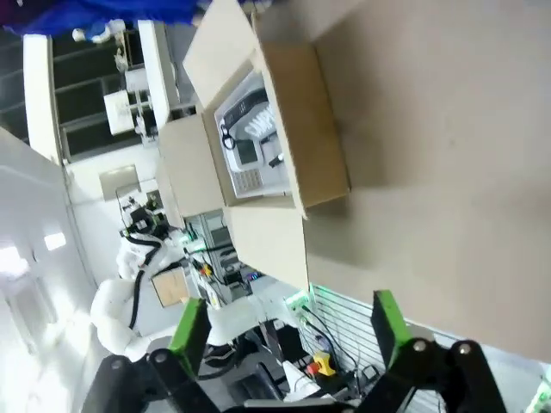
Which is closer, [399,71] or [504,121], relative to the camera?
[504,121]

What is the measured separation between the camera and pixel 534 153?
0.216 metres

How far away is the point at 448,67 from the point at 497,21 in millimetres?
87

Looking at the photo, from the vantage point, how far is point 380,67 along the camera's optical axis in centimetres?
37.9

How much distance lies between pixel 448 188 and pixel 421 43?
0.178 meters

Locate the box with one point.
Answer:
(301, 129)

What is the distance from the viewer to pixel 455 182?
1.076 feet

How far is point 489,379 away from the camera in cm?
7.3

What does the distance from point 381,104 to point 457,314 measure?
31.7cm

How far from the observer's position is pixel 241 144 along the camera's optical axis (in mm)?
660

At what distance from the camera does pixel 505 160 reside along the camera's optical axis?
0.252 m

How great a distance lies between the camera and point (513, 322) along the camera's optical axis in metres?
0.282

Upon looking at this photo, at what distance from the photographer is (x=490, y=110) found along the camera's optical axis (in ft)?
0.821

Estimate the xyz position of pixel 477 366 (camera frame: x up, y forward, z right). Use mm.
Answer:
(-50, 80, 69)

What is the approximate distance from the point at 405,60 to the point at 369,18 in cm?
8.5

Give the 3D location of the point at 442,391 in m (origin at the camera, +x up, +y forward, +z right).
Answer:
(-0.063, 0.088, 0.062)

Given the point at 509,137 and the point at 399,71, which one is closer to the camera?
the point at 509,137
